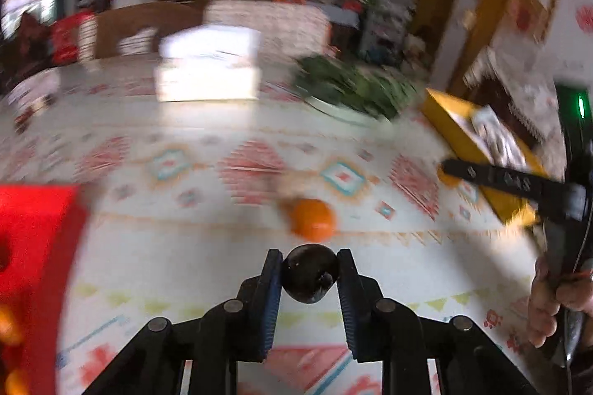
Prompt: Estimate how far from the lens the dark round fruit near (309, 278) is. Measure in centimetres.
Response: ~10.9 centimetres.

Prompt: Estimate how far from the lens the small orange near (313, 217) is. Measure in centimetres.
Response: ~18.9 centimetres.

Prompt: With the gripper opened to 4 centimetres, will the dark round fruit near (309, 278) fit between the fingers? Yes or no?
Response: Yes.

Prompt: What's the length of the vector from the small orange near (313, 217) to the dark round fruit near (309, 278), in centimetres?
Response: ~8.2 centimetres.

